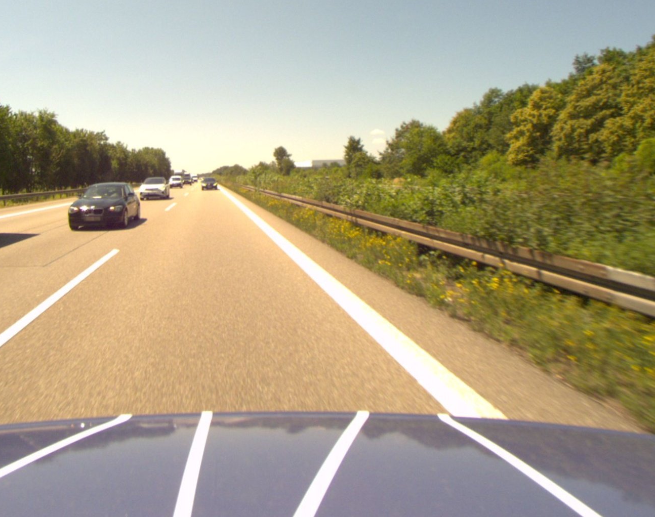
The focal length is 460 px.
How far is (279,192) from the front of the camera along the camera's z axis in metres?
20.4

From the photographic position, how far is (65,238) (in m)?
11.8

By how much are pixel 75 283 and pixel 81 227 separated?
21.6ft

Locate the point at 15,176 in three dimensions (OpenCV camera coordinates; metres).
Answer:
(-30.45, -7.59, 38.78)

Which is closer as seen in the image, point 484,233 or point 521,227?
point 521,227

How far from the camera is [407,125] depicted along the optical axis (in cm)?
7453

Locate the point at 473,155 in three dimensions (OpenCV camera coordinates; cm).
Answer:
(1880, -1450, 6899)

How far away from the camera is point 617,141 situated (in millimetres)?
46519

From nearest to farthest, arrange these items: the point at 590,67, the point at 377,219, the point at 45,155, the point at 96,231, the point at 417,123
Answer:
the point at 377,219 → the point at 96,231 → the point at 45,155 → the point at 590,67 → the point at 417,123

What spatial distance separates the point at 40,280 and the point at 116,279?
1.31 meters

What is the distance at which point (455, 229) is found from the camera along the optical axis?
6575mm

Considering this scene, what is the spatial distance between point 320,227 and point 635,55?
166 feet

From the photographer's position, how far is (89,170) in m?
56.9

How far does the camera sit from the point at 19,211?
2176cm

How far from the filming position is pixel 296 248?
1039 centimetres

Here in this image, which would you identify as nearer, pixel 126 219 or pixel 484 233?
pixel 484 233

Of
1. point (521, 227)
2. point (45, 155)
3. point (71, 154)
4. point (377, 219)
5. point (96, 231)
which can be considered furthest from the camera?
point (71, 154)

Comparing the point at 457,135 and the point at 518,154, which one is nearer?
the point at 518,154

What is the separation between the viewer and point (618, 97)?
48.9 m

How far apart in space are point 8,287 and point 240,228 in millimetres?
7941

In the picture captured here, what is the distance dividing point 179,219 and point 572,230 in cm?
1340

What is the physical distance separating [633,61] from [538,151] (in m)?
12.7

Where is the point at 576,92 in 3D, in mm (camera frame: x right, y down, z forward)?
(23775, -17009, 51788)
